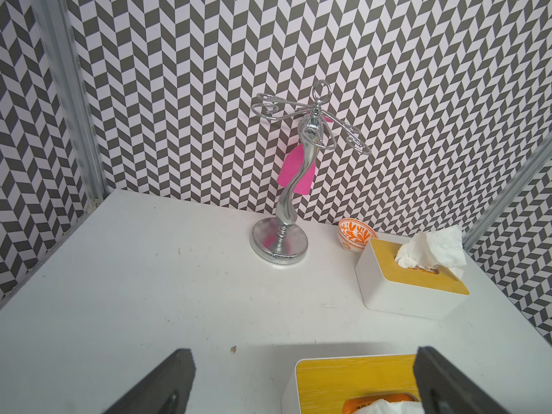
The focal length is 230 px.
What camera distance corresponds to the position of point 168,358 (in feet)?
0.271

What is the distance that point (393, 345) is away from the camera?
42.6 centimetres

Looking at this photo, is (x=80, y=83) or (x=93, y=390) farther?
(x=80, y=83)

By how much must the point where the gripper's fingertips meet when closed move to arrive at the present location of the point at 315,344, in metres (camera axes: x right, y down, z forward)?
(0.065, 0.176, 0.308)

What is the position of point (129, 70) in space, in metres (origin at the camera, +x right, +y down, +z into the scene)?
(-0.284, -0.249, 0.497)

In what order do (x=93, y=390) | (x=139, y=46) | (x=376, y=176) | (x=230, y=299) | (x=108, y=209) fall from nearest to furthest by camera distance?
(x=93, y=390), (x=230, y=299), (x=139, y=46), (x=108, y=209), (x=376, y=176)

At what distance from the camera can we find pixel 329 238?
0.659 meters

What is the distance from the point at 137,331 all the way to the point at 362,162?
1.988 feet

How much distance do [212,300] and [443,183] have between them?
2.376 ft

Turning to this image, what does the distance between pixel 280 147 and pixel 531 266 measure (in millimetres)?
836

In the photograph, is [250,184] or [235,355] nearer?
[235,355]

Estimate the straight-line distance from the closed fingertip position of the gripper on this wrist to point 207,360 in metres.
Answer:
0.324

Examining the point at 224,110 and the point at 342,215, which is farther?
the point at 342,215

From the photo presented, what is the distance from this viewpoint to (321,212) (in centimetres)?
70.4

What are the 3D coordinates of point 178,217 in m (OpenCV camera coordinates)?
(-0.237, 0.029, 0.590)

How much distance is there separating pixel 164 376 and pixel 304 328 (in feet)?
1.291

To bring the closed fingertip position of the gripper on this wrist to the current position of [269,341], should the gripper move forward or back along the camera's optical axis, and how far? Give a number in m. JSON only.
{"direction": "forward", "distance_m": 0.298}

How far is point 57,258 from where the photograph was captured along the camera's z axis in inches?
17.25

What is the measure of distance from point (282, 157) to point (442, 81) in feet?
1.347

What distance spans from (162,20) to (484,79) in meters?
0.706

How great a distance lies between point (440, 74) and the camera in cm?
52.6

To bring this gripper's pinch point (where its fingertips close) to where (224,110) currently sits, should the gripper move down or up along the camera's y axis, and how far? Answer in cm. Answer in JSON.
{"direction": "up", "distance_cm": 25.7}

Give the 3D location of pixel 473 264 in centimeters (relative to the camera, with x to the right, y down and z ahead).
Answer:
(68.4, 18.4, 74.0)

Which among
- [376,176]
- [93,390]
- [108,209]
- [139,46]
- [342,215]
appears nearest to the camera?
[93,390]

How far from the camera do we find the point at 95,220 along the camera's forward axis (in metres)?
0.526

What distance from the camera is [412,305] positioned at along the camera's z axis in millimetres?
465

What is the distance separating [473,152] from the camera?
0.637 m
